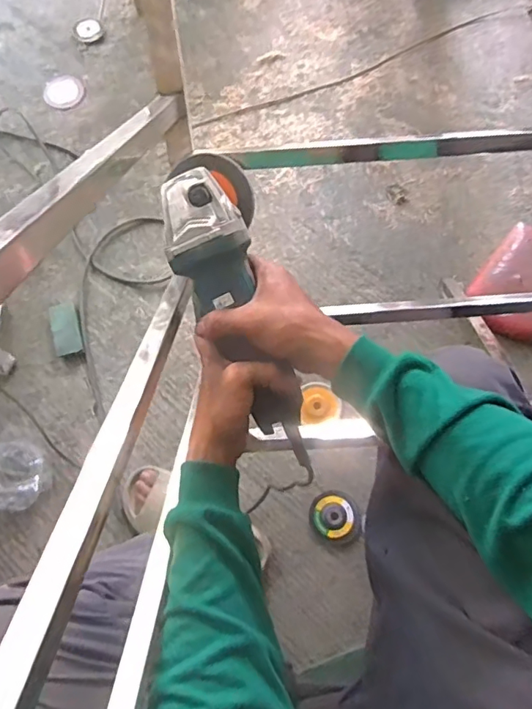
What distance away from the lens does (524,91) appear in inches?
51.43

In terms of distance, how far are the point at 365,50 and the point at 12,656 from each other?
1.534 metres

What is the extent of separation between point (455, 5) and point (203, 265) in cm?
141.7

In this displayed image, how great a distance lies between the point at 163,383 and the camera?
43.27 inches

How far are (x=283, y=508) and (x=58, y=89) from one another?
121.6cm

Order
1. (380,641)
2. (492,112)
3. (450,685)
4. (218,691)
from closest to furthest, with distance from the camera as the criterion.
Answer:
1. (218,691)
2. (450,685)
3. (380,641)
4. (492,112)

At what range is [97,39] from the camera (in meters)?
1.431

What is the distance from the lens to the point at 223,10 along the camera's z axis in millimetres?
1435

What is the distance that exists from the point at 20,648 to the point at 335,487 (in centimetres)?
85.5

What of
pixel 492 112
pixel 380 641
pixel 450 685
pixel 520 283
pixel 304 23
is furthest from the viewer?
pixel 304 23

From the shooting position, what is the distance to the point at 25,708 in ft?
0.702

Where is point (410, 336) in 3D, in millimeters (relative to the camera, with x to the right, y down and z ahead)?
(307, -38, 1106)

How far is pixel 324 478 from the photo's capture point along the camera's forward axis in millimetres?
1043

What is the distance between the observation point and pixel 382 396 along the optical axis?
42.2cm

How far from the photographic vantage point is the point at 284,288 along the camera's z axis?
471mm

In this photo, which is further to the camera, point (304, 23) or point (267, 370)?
point (304, 23)

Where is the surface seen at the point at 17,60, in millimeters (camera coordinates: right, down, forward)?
(-684, -809, 1434)

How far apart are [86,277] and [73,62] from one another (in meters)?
0.671

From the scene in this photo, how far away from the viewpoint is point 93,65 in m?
1.406

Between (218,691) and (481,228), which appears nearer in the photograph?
(218,691)

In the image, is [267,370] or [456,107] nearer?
[267,370]

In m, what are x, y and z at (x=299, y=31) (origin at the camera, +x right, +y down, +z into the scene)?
(0.090, -0.869, 1.403)

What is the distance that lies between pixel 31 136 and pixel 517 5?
131.2cm
